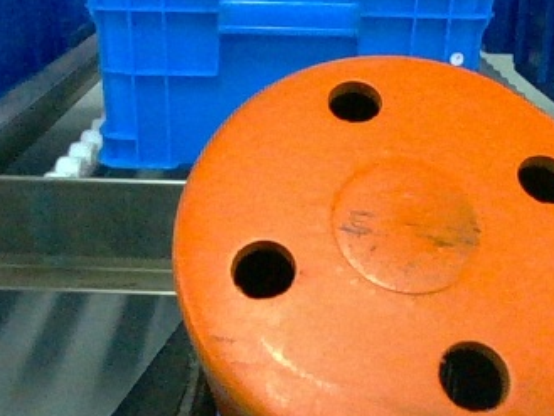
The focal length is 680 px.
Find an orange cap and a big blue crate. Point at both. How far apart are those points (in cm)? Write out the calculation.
Orange cap: at (406, 258), depth ≈ 6.4 cm
Big blue crate: at (207, 17), depth ≈ 50.5 cm
Difference across the image ≈ 13.9 cm
Depth difference = 50.5 - 6.4 = 44.1 cm
Straight-line distance = √(difference across the image² + depth difference²) = √(13.9² + 44.1²) = 46.2 cm
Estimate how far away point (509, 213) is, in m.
0.066
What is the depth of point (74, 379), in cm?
83.1
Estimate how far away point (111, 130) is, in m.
0.550
